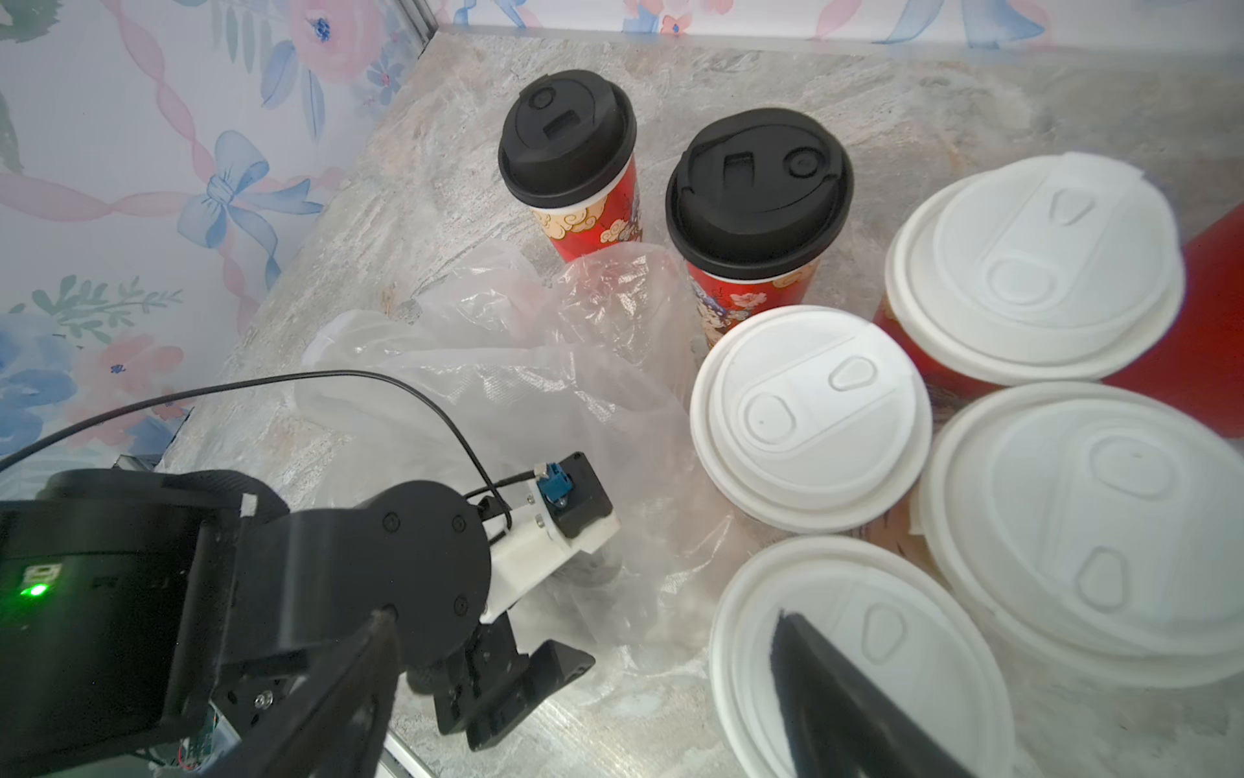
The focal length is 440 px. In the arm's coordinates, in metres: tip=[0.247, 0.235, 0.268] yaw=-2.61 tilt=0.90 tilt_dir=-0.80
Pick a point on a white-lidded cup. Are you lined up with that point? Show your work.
White-lidded cup: pixel (1082, 493)
Where the gripper would land if it went straight down: (693, 603)
Error right in the picture ~ 0.138 m
Error up in the picture ~ 0.037 m
Picture right, in the arm's axes = (cos(yaw), sin(yaw)) = (cos(-2.61), sin(-2.61)) = (-0.862, -0.507)
Picture up, in the arm's axes = (-sin(yaw), cos(yaw)) = (0.507, -0.862)
Move = error right * picture right + error up * picture up = 0.138 * (-0.862, -0.507) + 0.037 * (0.507, -0.862) = (-0.100, -0.102) m
New position = tip + move = (0.247, 0.235) + (-0.100, -0.102) = (0.147, 0.133) m
Length of the move = sqrt((-0.100)**2 + (-0.102)**2) = 0.143 m
Lined up (within 0.02 m)? 0.143 >= 0.02, so no
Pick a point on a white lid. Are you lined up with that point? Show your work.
White lid: pixel (810, 398)
Where the gripper would land if it went straight down: (693, 603)
Error right in the picture ~ 0.065 m
Error up in the picture ~ 0.074 m
Picture right, in the arm's axes = (cos(yaw), sin(yaw)) = (cos(-2.61), sin(-2.61)) = (-0.862, -0.507)
Picture up, in the arm's axes = (-sin(yaw), cos(yaw)) = (0.507, -0.862)
Move = error right * picture right + error up * picture up = 0.065 * (-0.862, -0.507) + 0.074 * (0.507, -0.862) = (-0.019, -0.097) m
New position = tip + move = (0.247, 0.235) + (-0.019, -0.097) = (0.228, 0.138) m
Length of the move = sqrt((-0.019)**2 + (-0.097)**2) = 0.099 m
Lined up (within 0.02 m)? 0.099 >= 0.02, so no
